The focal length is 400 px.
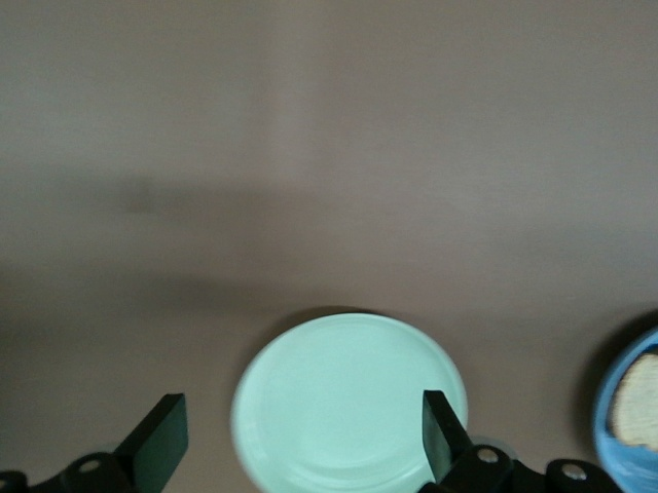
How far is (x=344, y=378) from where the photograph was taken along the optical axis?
355mm

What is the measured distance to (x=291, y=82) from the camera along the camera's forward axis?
0.316m

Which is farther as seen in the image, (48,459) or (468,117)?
(48,459)

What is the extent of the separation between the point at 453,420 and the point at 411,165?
0.243 metres

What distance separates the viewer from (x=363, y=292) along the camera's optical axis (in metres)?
0.349

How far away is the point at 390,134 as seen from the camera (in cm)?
32.7

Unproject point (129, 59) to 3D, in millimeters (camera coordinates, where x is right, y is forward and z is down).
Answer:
(-158, 308, -150)

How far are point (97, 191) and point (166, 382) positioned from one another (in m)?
0.176

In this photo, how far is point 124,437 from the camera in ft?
1.200

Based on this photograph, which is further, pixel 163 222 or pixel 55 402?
pixel 55 402

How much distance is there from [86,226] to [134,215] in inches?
1.61

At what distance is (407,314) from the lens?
355 millimetres

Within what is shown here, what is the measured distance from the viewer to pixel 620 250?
0.353 m

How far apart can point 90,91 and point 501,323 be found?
0.396 metres

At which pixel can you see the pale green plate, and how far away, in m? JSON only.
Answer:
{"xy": [343, 402], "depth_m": 0.360}

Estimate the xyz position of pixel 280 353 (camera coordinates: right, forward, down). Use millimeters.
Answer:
(-45, 342, 88)

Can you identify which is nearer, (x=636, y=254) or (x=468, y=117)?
(x=468, y=117)

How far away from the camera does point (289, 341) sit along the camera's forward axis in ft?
1.112
